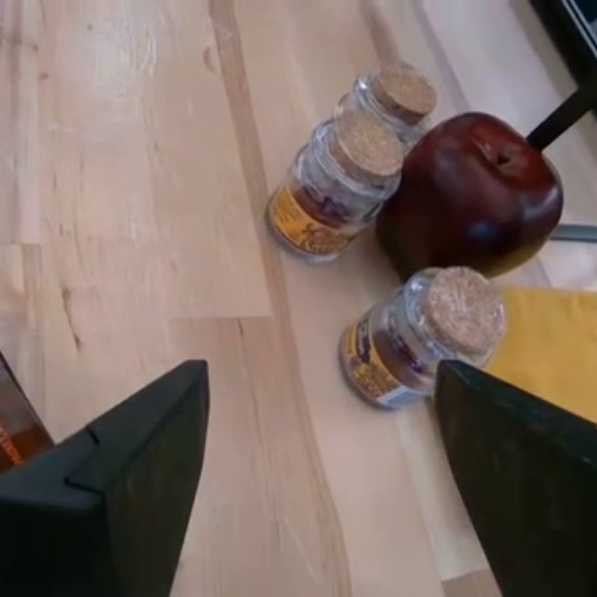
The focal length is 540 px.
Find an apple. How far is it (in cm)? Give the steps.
Location: (470, 214)
Opposite edges: (399, 275), (529, 145)
Apparent size = sqrt((529 - 399)**2 + (275 - 145)**2) = 184 px
True size ~ 7.5 cm
Distance = focal length * true size / apparent size = 540 * 7.5 / 184 = 22.0 cm
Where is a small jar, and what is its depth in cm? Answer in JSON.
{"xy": [436, 324], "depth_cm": 17.8}
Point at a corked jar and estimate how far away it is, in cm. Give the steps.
Location: (393, 92)
Opposite edges: (355, 80), (425, 117)
Apparent size = sqrt((425 - 355)**2 + (117 - 80)**2) = 79 px
True size ~ 3.4 cm
Distance = focal length * true size / apparent size = 540 * 3.4 / 79 = 23.2 cm
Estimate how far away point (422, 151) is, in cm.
21.6
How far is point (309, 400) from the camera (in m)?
0.210
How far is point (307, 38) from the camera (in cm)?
31.9
